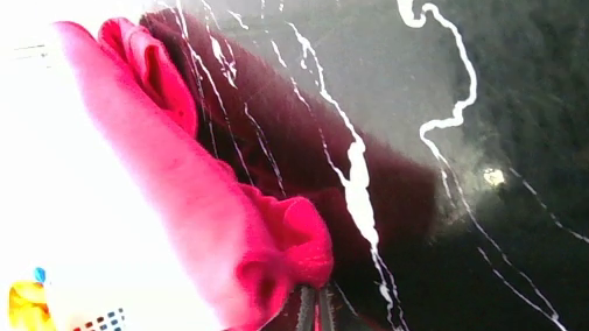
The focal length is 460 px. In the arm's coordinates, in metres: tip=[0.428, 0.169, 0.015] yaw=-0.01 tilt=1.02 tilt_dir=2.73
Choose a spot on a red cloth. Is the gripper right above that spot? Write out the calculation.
Red cloth: at (245, 246)
Spot straight below the gripper: (316, 288)
Offset right in the picture ≈ -0.003 m
Offset up in the picture ≈ 0.022 m
Picture right, in the arm's axes = (cos(yaw), sin(yaw)) = (cos(-0.01), sin(-0.01)) = (1.000, -0.010)
Picture up, in the arm's axes = (-sin(yaw), cos(yaw)) = (0.010, 1.000)
Move = offset right * picture right + offset up * picture up = -0.003 * (1.000, -0.010) + 0.022 * (0.010, 1.000) = (-0.003, 0.022) m
New position = tip + move = (0.428, 0.169) + (-0.003, 0.022) = (0.425, 0.191) m
Distance to move = sqrt((-0.003)^2 + 0.022^2) = 0.022 m
Lined up (within 0.02 m)? 0.022 >= 0.02, so no
